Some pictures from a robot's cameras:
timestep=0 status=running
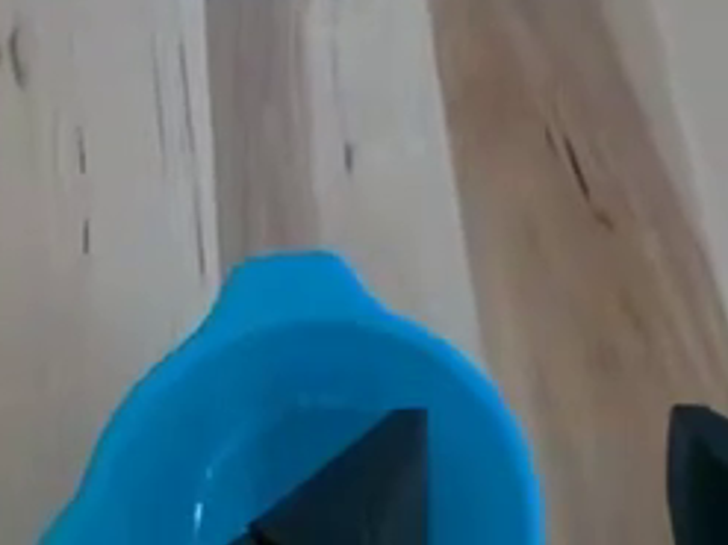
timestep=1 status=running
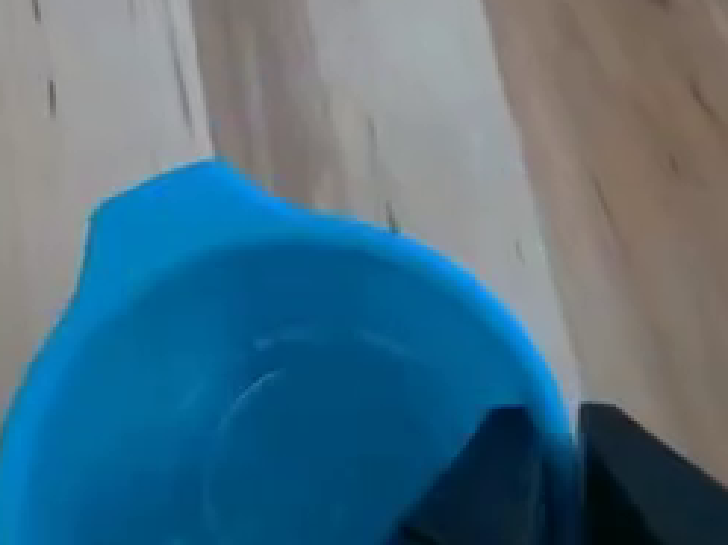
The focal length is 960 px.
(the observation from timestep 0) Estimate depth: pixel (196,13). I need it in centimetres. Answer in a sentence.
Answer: Pixel (196,13) sits about 19.6 centimeters away.
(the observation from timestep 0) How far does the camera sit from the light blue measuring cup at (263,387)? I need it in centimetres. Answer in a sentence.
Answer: That's 14.1 centimeters.
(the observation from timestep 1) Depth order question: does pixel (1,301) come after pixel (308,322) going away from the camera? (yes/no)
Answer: Yes.
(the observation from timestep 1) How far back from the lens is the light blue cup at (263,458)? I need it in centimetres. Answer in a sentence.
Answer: That's 12.2 centimeters.
